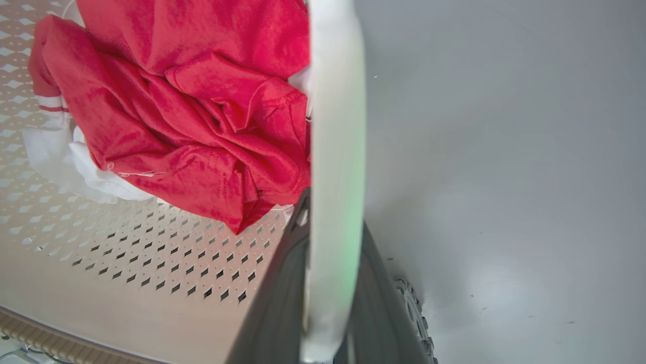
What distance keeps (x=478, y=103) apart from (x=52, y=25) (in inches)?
13.78

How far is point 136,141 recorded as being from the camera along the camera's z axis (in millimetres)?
182

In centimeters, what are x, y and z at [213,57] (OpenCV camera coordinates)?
(-7.2, -8.1, 16.6)

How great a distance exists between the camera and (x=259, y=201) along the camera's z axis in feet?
0.714

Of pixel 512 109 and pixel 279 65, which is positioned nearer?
pixel 279 65

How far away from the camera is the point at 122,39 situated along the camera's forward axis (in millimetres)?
169

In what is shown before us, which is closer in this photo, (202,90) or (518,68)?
(202,90)

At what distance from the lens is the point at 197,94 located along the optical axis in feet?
0.572

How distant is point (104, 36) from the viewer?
170 millimetres

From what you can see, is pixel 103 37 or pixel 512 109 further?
pixel 512 109

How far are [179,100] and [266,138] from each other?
0.211ft

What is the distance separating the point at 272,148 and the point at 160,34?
0.104 meters

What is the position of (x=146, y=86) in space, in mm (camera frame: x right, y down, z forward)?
(-125, -66, 175)

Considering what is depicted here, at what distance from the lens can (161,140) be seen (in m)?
0.188

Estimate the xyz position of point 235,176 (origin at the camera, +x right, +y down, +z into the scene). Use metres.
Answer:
(-0.066, -0.002, 0.193)

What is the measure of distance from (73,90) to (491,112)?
13.99 inches

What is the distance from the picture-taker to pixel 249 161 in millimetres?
187

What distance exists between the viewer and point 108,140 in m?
0.179

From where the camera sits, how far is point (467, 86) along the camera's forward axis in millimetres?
242

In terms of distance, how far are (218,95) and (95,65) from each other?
84 millimetres

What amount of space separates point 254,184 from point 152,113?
0.289ft
